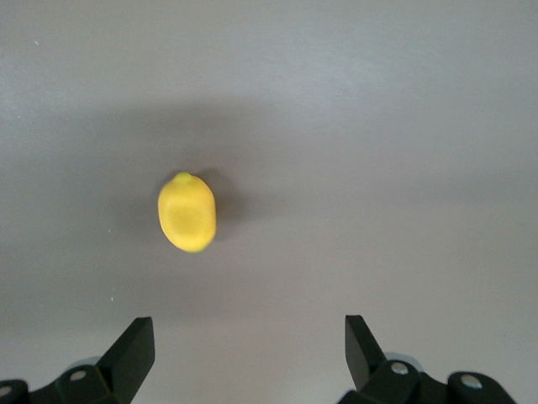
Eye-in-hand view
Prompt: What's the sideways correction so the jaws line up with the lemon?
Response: left 7.6 cm

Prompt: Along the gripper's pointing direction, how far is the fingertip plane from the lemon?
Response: roughly 18.6 cm

